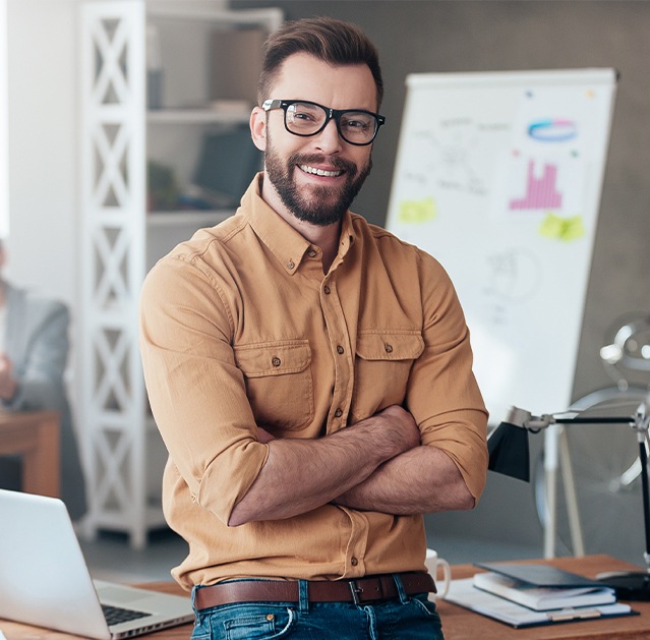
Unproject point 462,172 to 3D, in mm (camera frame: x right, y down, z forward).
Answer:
(497, -533, 4160)

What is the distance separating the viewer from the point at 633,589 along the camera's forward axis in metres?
2.11

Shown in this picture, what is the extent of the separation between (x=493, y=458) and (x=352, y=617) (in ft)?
1.62

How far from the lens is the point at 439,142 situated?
4.27 m

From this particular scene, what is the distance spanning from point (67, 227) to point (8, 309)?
0.76 meters

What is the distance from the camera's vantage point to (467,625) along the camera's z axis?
6.45 feet

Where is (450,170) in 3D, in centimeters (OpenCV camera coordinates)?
(46, -55, 420)

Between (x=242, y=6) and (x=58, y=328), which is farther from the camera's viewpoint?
(x=242, y=6)

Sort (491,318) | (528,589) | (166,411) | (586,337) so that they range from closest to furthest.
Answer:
(166,411) → (528,589) → (491,318) → (586,337)

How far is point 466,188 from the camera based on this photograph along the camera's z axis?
414 cm

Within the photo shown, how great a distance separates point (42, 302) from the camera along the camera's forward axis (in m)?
4.72

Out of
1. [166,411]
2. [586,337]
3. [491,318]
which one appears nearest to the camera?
[166,411]

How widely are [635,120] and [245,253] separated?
10.9ft

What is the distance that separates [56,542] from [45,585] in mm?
112

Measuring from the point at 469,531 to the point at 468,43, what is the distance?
7.20 ft

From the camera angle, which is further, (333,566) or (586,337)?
(586,337)

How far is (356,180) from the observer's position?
1.84m

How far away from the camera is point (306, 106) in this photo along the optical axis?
5.87 ft

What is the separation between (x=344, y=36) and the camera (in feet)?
5.93

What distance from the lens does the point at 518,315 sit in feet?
13.1

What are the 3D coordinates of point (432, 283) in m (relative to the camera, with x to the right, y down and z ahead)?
(0.18, -0.06, 1.94)

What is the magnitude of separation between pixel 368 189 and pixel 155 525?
6.02 feet

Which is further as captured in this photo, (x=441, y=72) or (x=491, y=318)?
(x=441, y=72)
